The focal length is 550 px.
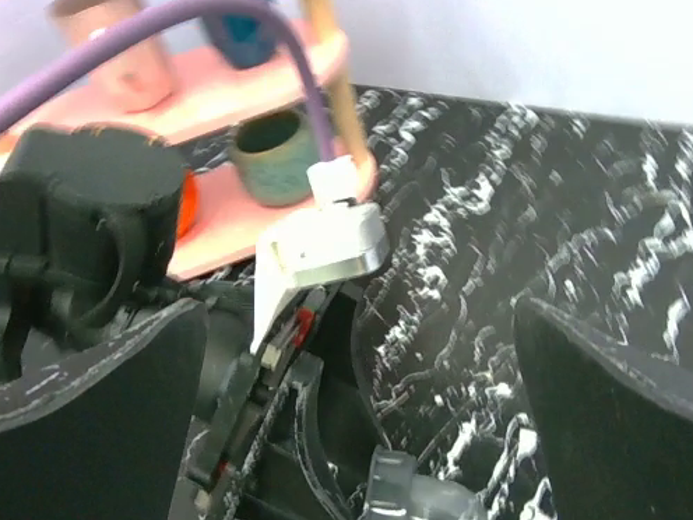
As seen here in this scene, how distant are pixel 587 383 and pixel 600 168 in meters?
0.590

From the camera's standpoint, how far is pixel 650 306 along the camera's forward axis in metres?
0.485

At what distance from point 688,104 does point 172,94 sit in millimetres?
584

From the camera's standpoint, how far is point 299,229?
0.748ft

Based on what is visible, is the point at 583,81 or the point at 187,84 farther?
the point at 583,81

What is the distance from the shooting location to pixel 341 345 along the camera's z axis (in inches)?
11.89

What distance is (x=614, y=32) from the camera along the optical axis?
60.5 centimetres

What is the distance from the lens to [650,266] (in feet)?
1.686

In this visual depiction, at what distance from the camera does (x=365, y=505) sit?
10.22 inches

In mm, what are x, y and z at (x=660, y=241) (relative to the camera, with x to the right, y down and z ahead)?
(312, -19, 531)

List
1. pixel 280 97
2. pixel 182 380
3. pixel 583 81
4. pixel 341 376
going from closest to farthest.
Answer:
1. pixel 182 380
2. pixel 341 376
3. pixel 280 97
4. pixel 583 81

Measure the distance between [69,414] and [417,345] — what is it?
0.453m

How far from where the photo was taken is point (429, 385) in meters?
0.489

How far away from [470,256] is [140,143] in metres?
0.412

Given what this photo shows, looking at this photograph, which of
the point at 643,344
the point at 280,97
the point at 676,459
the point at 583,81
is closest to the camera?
the point at 676,459

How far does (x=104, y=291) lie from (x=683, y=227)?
0.535 metres

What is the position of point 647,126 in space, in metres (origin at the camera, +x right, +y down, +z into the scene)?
(0.367, -0.162, 0.646)

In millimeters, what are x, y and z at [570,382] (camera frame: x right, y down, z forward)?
(44, 24, 106)

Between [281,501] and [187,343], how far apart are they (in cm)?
13.2

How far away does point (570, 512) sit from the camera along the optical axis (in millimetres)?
108

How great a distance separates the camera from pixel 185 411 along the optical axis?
0.136 m

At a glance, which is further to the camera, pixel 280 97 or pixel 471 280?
pixel 471 280

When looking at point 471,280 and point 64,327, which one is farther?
point 471,280
